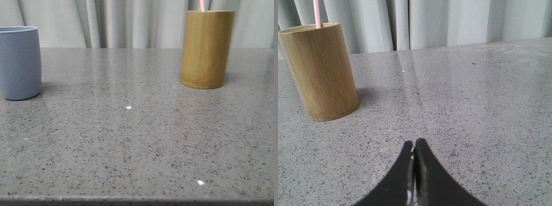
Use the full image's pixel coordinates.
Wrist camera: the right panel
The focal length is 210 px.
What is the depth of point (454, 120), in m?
0.281
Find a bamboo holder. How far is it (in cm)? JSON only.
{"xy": [318, 71], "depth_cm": 27.7}
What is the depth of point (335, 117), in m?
0.311
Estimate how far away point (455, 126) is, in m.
0.270
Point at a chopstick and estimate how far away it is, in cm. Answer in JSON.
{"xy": [317, 12], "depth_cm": 30.6}
